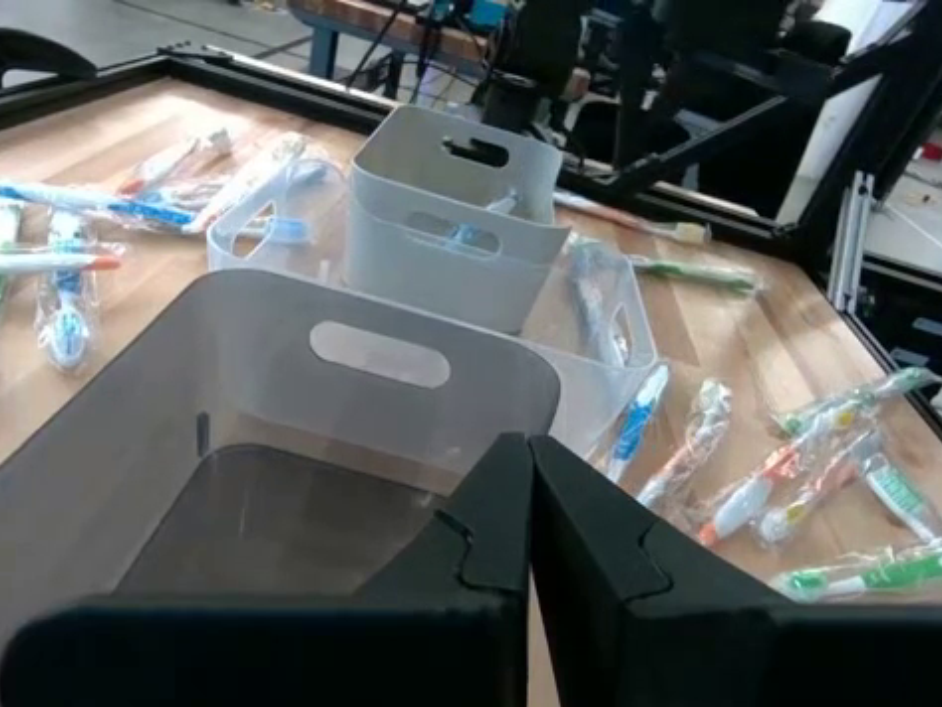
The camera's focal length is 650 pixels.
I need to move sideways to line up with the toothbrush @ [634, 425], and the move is 8.9 centimetres to the right.
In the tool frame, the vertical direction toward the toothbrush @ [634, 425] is down.
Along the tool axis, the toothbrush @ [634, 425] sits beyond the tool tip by 24.9 centimetres.
